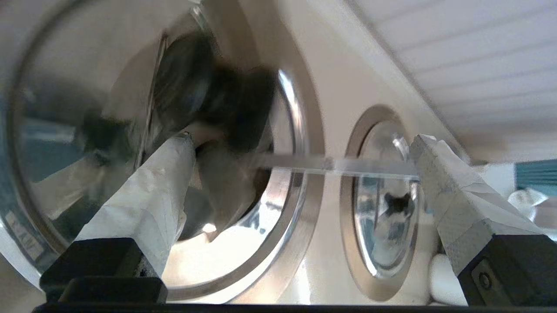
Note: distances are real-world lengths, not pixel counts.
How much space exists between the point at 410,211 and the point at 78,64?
537mm

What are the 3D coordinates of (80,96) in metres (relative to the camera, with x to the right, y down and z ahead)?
(-0.114, -0.037, 0.161)

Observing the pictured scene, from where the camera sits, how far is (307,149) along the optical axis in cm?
30.7

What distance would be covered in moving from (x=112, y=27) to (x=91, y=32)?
0.044ft

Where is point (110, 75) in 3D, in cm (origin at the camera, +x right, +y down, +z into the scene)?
(-10.3, -5.2, 17.2)

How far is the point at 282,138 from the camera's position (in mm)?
285

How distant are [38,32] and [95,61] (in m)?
0.027

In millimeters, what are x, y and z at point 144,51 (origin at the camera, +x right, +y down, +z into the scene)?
(-89, -73, 187)

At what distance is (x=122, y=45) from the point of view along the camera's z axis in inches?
6.97

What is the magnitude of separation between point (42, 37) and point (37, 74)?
0.020 meters

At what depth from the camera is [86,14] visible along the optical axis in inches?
6.42

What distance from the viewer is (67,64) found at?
0.514 feet

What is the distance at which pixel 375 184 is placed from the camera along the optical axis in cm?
42.5

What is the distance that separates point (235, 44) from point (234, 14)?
25 millimetres

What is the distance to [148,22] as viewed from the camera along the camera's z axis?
189 mm

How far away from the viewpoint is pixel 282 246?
27.2 centimetres

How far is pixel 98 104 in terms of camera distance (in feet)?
0.548
